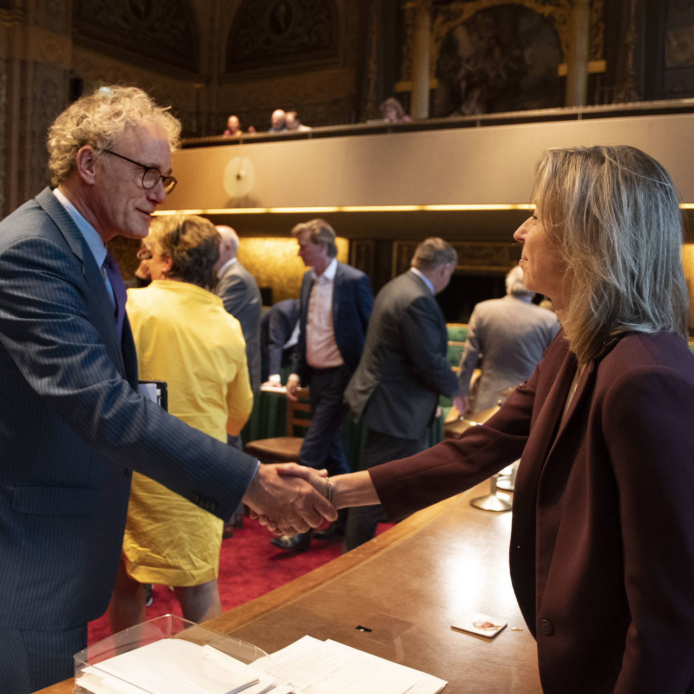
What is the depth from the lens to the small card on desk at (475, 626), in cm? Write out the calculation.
Edges: (451, 625), (507, 624)
Physical size across the line of sight ≈ 11.0 cm
Size in pixels = √((507 − 451)² + (625 − 624)²) = 56 px
Focal length ≈ 750 px
Distance from the camera = focal length × physical size ÷ size in pixels = 750 × 11.0 ÷ 56 = 147.3 cm
